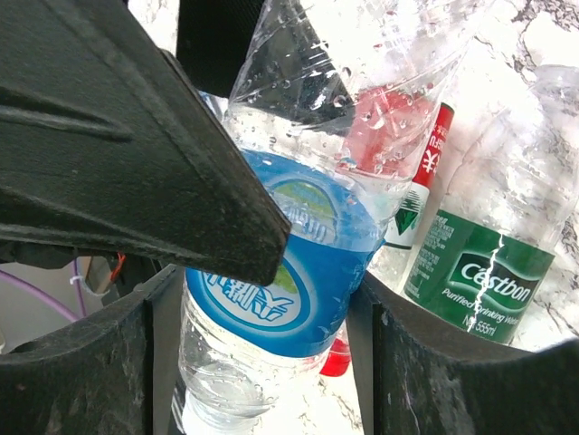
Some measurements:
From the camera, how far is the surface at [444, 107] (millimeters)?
237 mm
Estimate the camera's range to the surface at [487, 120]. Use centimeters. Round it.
26 cm
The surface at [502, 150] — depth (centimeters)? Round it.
26 cm
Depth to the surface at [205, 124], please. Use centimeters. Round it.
6 cm
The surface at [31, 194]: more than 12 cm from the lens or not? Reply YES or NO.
NO
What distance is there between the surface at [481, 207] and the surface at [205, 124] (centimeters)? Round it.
24 cm
